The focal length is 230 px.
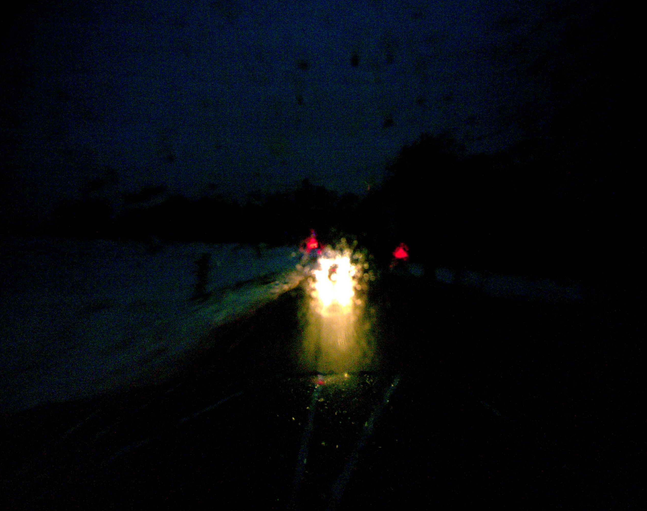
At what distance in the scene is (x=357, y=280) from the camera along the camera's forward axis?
52.2ft

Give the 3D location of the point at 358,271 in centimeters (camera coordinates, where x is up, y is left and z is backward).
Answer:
(-170, -362, -2431)

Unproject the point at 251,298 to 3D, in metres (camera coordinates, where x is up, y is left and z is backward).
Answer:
(-1.52, 2.59, -8.32)

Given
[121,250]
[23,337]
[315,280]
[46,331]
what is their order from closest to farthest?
[23,337] < [46,331] < [315,280] < [121,250]

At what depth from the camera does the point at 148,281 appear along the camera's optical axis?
10902 millimetres

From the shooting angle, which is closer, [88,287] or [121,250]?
[88,287]

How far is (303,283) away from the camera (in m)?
13.5

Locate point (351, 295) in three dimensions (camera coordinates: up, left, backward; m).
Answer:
(-1.73, -1.19, -10.19)

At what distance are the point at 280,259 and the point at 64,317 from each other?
24.7 meters

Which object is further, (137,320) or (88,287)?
(88,287)

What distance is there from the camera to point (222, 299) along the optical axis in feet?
24.9

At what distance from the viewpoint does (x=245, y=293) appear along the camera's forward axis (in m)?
8.94

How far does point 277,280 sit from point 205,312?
661 centimetres

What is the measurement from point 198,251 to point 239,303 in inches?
1173

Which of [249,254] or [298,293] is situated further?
[249,254]

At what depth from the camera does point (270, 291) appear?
32.3ft

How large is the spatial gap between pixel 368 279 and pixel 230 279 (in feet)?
30.0

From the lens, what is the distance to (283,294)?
9.62m

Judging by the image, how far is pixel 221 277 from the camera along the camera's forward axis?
13175mm

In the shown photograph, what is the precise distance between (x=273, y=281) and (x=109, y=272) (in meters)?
9.30

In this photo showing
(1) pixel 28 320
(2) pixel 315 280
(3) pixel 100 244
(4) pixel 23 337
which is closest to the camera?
(4) pixel 23 337

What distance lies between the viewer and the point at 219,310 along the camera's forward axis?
21.2ft

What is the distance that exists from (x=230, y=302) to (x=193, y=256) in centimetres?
2297
